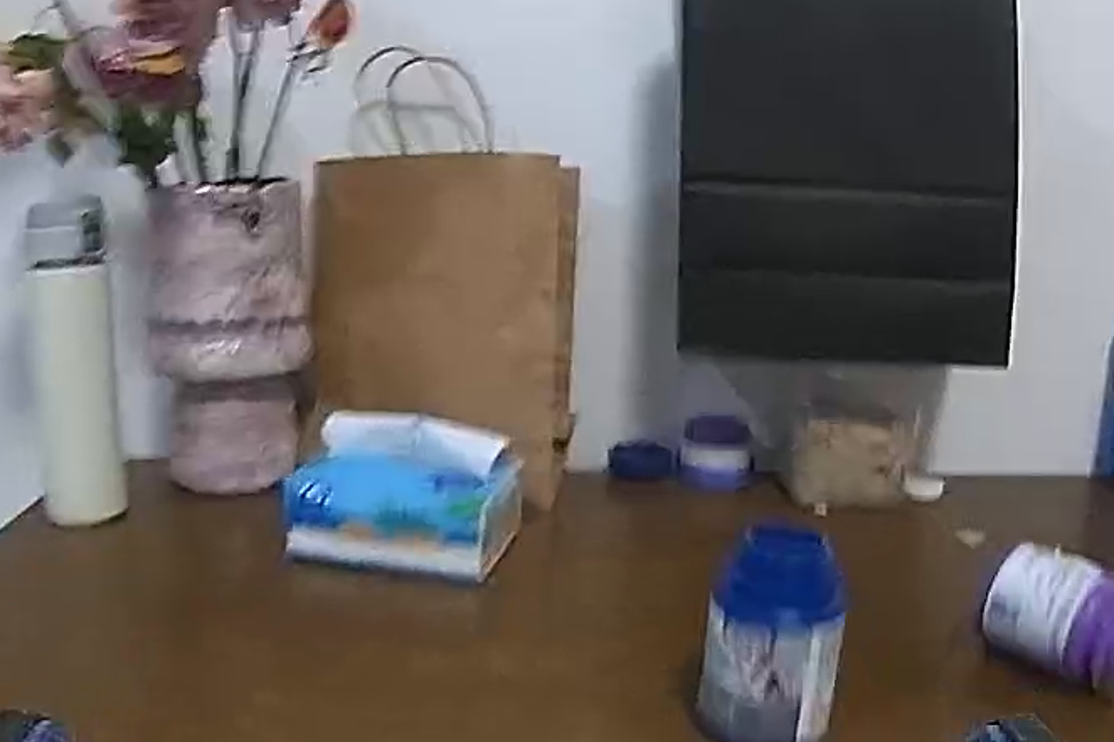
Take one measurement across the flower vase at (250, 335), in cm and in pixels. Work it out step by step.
Physical span: about 12.3 cm
Edge pixels: (148, 343), (308, 332)
Span in the image = sqrt((308 - 148)^2 + (343 - 332)^2) = 160 px
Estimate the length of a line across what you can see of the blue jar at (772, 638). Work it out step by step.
Physical span: about 6.0 cm
Edge pixels: (707, 630), (839, 648)
Span in the image = sqrt((839 - 707)^2 + (648 - 630)^2) = 133 px
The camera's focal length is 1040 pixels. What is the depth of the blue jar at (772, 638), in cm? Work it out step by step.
Distance from the camera = focal length * physical span / span in the image = 1040 * 6.0 / 133 = 46.9 cm
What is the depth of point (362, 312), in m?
0.795
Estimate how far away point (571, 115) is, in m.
0.802
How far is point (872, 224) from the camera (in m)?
0.695
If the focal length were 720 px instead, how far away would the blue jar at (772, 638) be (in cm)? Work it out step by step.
Distance from the camera = focal length * physical span / span in the image = 720 * 6.0 / 133 = 32.5 cm
